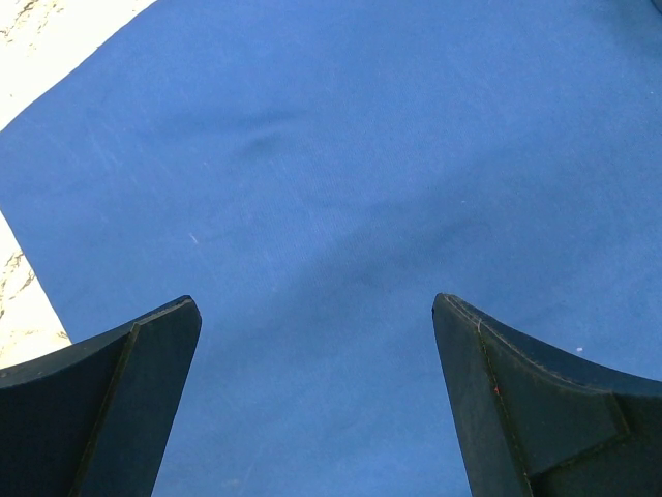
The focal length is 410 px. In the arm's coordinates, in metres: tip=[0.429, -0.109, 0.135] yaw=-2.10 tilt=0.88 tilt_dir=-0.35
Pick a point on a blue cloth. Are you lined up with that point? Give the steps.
Blue cloth: pixel (306, 166)
Going straight down, the gripper lands at: (358, 281)
Gap right in the image ≈ -0.033 m
Gap up in the image ≈ 0.074 m
Image right, in the arm's axes = (cos(yaw), sin(yaw)) = (cos(-2.10), sin(-2.10)) = (-0.505, -0.863)
Image up, in the arm's axes = (-sin(yaw), cos(yaw)) = (0.863, -0.505)
Move = gap right × image right + gap up × image up = -0.033 × (-0.505, -0.863) + 0.074 × (0.863, -0.505) = (0.081, -0.009) m
New position = tip + move = (0.429, -0.109) + (0.081, -0.009) = (0.510, -0.118) m
Length of the move = √(0.081² + (-0.009)²) = 0.081 m
Lined up (within 0.02 m)? 0.081 ≥ 0.02, so no
